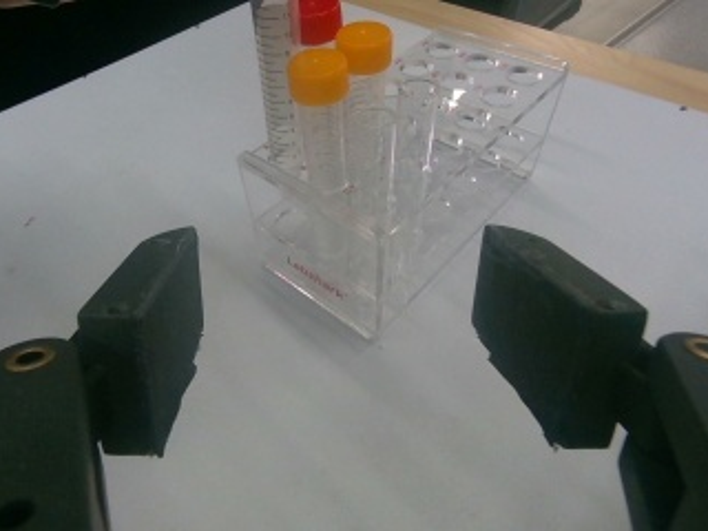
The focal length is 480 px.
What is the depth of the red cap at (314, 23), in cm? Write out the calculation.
True size ~ 1.6 cm
Opposite edges: (299, 23), (341, 23)
Size in the image = 341 - 299 = 42 px
Depth = focal length * true size / size in the image = 480 * 1.6 / 42 = 18.3 cm
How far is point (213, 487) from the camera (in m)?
0.19
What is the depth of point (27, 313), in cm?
25.7
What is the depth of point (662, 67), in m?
0.40
